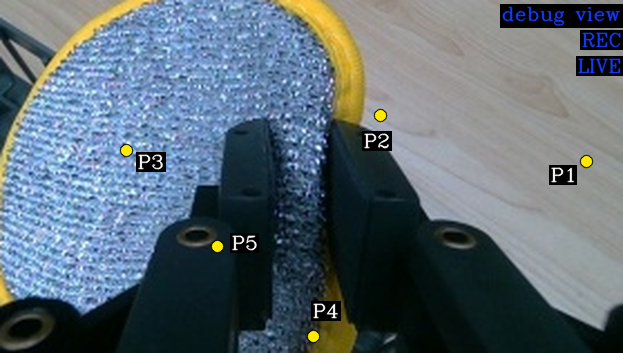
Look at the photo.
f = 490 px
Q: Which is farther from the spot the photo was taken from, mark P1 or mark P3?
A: mark P1
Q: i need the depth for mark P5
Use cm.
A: 6.5
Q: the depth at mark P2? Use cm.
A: 28.1
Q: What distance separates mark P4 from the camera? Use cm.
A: 8.9
